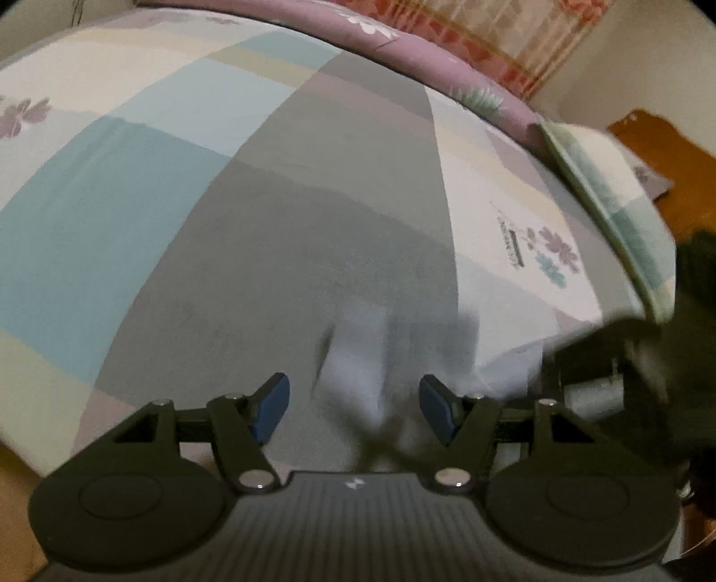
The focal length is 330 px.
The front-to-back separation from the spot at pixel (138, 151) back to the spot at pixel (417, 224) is 0.095 m.
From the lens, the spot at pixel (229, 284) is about 0.213 m away.
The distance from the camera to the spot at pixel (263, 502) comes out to 0.054 m.
